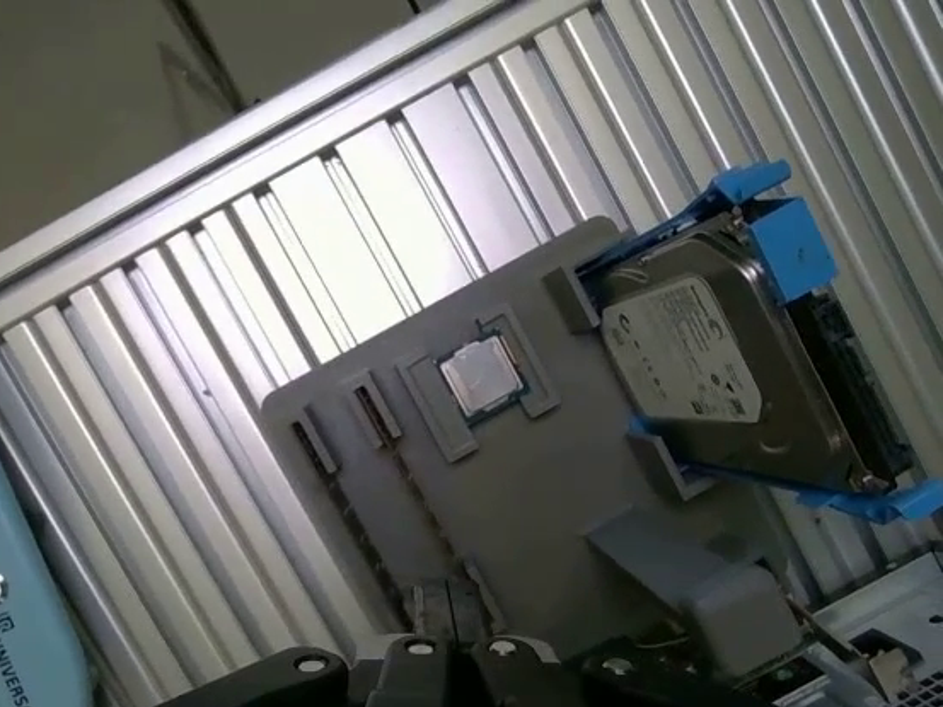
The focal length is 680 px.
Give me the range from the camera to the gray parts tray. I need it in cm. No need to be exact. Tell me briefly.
34 cm from the camera.
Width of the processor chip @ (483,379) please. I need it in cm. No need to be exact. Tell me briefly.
Best guess: 3 cm.
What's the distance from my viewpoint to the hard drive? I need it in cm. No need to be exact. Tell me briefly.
Around 25 cm.
